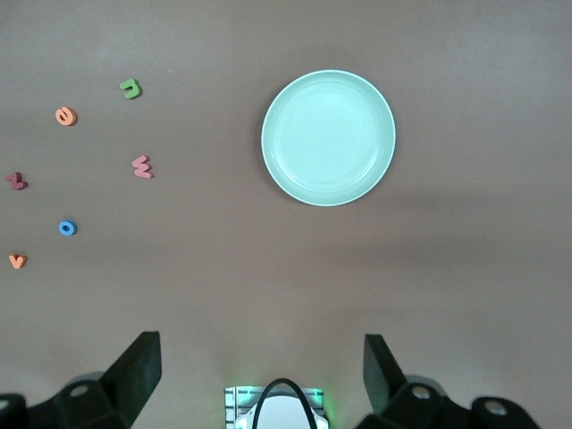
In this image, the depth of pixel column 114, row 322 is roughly 63.4 centimetres.
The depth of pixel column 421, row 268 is 60.1 centimetres.
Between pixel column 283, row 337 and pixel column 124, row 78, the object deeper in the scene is pixel column 283, row 337.
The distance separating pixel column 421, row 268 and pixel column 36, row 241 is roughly 66.5 centimetres.
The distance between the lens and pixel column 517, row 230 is 58.1 centimetres.
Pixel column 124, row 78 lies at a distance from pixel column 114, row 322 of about 42.7 centimetres.
